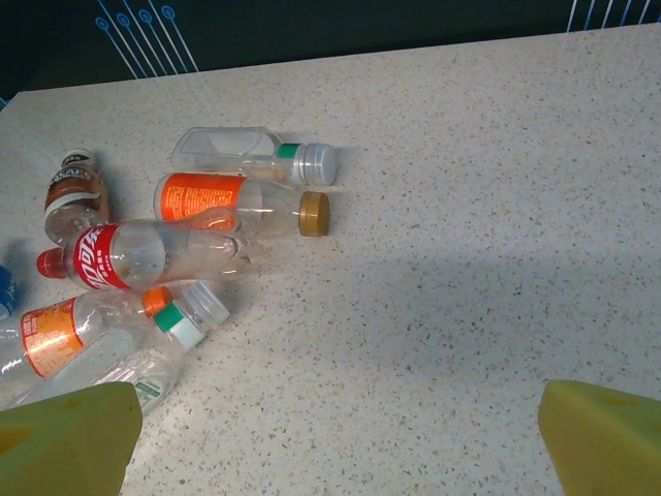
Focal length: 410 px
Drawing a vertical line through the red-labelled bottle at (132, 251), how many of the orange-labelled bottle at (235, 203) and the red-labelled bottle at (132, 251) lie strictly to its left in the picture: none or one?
None
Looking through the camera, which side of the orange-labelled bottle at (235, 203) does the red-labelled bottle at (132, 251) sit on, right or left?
Left
